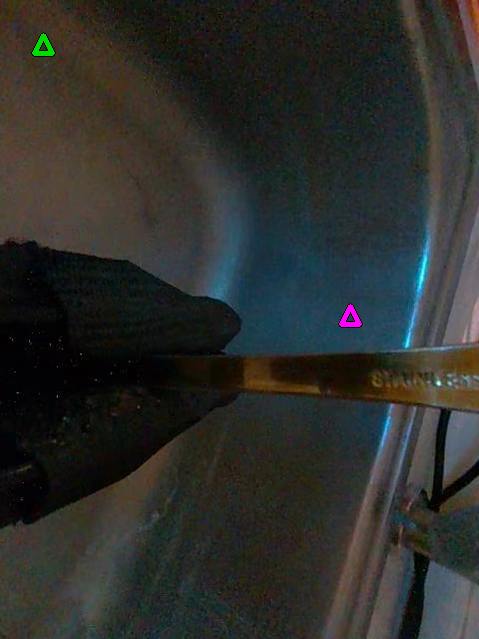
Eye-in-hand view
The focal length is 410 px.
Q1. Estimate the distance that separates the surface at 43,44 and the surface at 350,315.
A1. Approximately 23.5 centimeters.

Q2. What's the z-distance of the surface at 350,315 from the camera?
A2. It's 25.4 centimeters away.

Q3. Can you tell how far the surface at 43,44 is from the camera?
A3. Depth: 22.3 centimeters.

